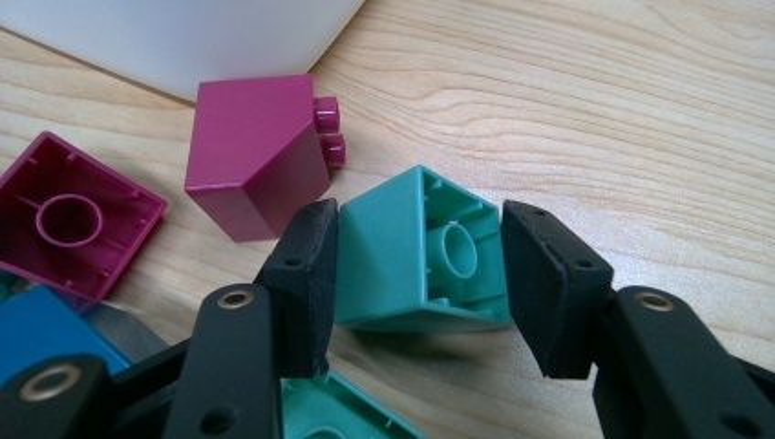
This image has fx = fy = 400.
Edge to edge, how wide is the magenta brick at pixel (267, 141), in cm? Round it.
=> 4cm
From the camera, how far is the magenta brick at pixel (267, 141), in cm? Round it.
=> 9cm
